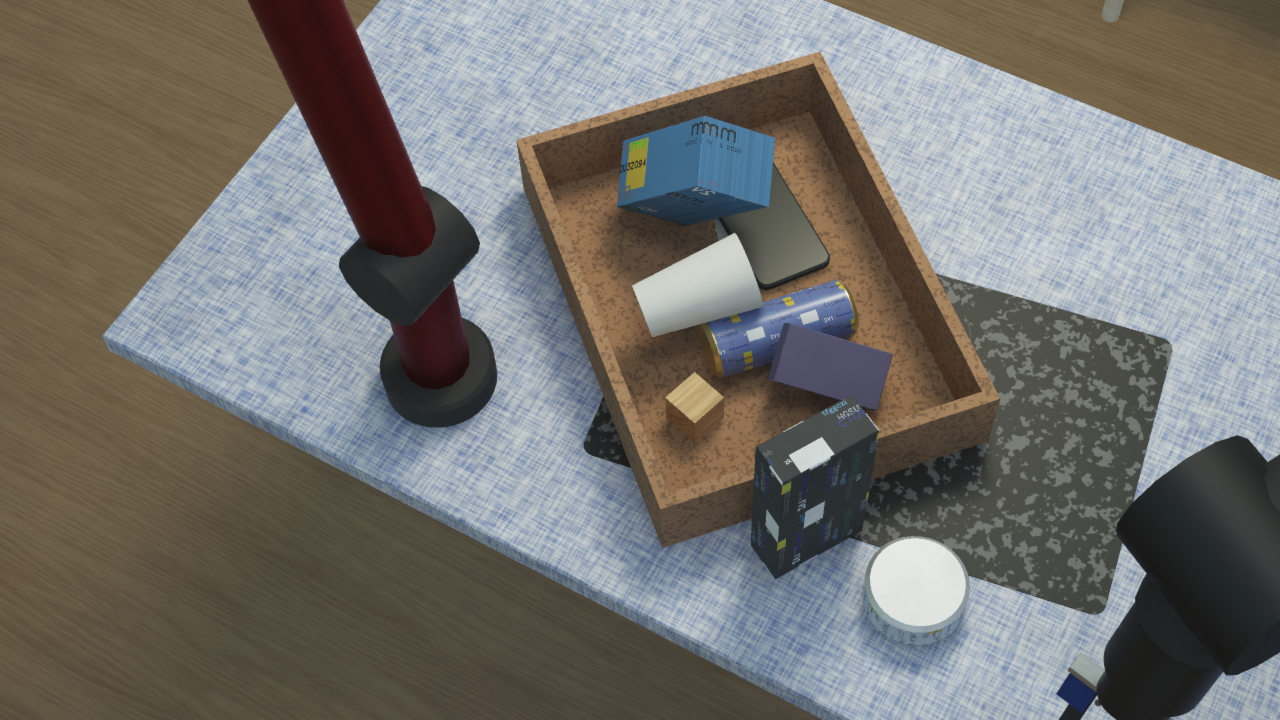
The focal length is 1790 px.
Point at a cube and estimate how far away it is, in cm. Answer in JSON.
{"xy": [694, 407], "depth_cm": 154.0}
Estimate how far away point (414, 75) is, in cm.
179.0
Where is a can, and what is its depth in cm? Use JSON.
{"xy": [915, 590], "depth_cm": 145.2}
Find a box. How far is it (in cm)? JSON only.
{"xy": [812, 486], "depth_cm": 138.1}
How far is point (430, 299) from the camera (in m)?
1.421
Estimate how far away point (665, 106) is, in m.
1.663
